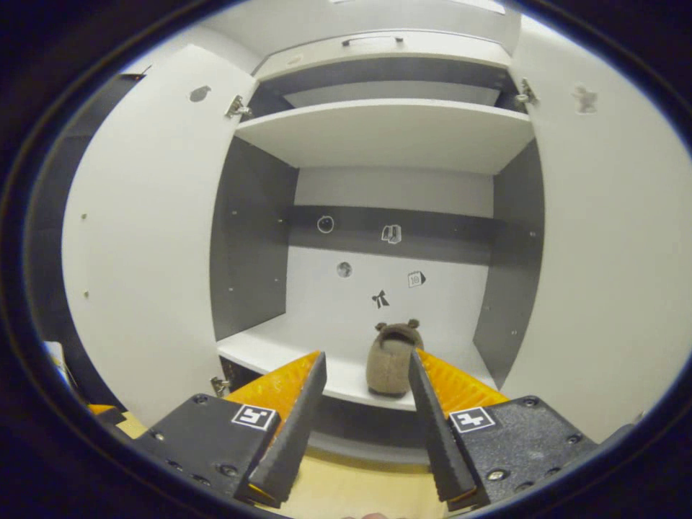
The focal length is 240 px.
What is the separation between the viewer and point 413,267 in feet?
1.62

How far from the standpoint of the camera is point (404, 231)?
497 mm

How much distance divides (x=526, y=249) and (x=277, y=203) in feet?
1.69

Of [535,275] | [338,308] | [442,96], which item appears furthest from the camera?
[338,308]

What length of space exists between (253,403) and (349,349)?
1.206 ft

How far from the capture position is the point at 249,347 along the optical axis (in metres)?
0.38

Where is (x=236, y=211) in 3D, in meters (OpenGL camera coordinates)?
(-0.209, 0.102, -0.392)

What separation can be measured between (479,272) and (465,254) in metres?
0.06

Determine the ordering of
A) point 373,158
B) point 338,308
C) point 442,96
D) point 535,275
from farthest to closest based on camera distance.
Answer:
point 338,308 → point 373,158 → point 442,96 → point 535,275

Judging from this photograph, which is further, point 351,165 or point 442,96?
point 351,165

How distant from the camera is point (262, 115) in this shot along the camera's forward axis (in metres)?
0.36

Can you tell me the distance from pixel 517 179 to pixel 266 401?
1.421 ft

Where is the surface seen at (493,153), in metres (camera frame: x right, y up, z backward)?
(0.255, 0.218, -0.307)

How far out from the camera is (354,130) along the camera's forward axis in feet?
1.10

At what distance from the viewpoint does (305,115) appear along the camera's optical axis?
0.960 feet

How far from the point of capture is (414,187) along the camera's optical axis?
0.48 m

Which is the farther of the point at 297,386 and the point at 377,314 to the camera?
the point at 377,314

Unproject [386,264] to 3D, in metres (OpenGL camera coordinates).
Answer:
(0.090, -0.014, -0.515)

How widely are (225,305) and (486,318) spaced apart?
51.0 centimetres

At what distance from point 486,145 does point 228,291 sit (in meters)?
0.55

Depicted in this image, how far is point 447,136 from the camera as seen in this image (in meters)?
0.30

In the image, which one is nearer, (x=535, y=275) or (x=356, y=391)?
(x=535, y=275)

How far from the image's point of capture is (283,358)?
0.36 metres
